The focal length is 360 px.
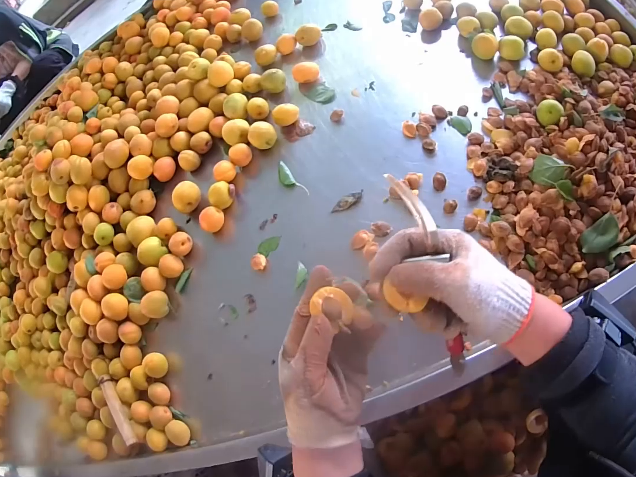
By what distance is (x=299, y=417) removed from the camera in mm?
272

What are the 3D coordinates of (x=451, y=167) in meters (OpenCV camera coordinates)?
(0.177, -0.097, 0.454)

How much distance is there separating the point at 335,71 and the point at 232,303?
1.312ft

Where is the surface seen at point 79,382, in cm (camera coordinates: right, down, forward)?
(-42.3, 24.2, 48.4)

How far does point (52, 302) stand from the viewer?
1.707 ft

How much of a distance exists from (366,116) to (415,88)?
9.0 cm

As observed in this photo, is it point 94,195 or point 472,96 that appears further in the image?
point 94,195

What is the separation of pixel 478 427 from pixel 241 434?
370 mm

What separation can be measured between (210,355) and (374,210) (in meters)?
0.301

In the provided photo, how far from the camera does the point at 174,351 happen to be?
487 mm

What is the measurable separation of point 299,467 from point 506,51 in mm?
644

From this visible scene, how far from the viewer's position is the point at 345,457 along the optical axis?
26.8cm

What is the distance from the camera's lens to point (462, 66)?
510mm

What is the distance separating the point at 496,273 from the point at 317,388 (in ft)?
0.548

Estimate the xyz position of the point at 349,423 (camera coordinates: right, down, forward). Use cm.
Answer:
(2.2, 15.4, 27.0)

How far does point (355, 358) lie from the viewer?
0.944ft

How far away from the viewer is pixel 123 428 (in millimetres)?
409

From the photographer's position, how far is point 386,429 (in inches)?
22.39

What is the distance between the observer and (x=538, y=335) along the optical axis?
246mm
